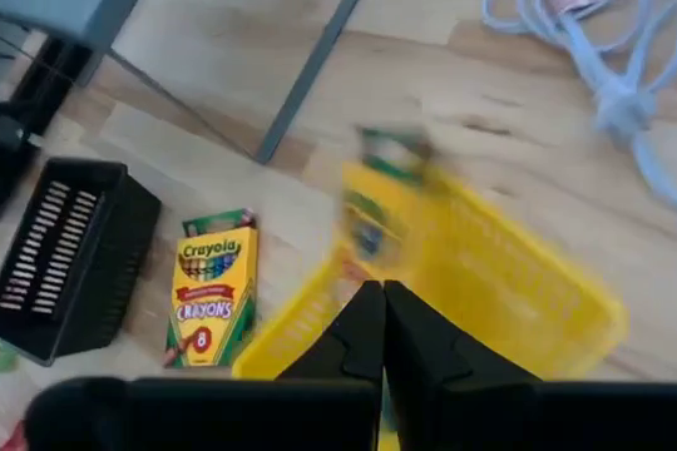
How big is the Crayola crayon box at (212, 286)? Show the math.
True span ≈ 9.6 cm
Edge pixels: (208, 365), (216, 232)
Apparent span = √((216 - 208)² + (365 - 232)²) = 133 px
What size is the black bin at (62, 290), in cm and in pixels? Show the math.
True span ≈ 15.5 cm
Edge pixels: (33, 359), (117, 163)
Apparent span = √((117 - 33)² + (359 - 163)²) = 213 px
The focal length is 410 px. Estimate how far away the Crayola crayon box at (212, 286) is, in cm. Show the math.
Distance from the camera = focal length · true span / apparent span = 410 · 9.6 / 133 = 29.6 cm
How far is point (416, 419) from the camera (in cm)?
7.2
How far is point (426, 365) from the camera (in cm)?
6.5
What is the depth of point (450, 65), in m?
0.28
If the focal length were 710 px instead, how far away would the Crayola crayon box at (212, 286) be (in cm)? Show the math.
Distance from the camera = focal length · true span / apparent span = 710 · 9.6 / 133 = 51.2 cm
